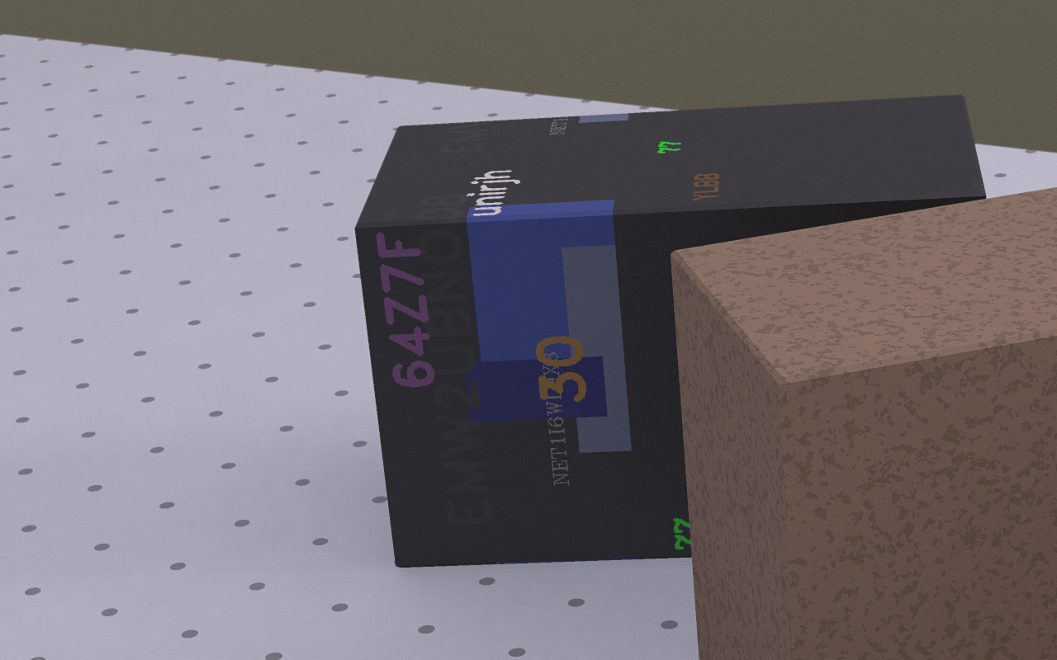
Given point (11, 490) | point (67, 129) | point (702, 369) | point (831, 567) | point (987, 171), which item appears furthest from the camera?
point (67, 129)

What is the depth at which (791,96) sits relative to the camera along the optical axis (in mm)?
3075

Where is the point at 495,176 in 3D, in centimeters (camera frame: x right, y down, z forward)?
(-0.7, -3.2, 52.8)

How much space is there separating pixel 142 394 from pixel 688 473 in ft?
0.718

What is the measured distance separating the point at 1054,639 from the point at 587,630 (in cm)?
11.8

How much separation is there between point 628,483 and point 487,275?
0.177 ft

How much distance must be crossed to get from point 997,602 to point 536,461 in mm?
137

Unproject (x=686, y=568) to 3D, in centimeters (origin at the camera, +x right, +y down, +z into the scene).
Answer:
(3.3, 4.9, 52.8)

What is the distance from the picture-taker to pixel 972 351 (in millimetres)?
394

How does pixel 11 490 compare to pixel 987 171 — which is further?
pixel 987 171

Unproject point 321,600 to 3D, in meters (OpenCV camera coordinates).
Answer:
(-0.043, 0.056, 0.529)

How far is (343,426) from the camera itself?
23.96 inches

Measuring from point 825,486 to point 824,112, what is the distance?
0.168 metres

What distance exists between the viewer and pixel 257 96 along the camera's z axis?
864 mm

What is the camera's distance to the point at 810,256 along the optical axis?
434mm

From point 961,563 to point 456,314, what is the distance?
0.465 ft

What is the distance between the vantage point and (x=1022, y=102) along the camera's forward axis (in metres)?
2.975

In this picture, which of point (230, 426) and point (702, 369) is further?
point (230, 426)

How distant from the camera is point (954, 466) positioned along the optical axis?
0.401 meters

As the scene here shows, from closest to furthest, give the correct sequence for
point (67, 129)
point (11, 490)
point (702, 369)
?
1. point (702, 369)
2. point (11, 490)
3. point (67, 129)

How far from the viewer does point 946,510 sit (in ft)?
1.323

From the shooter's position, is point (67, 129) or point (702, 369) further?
point (67, 129)

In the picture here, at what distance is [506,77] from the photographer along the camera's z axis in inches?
127.79
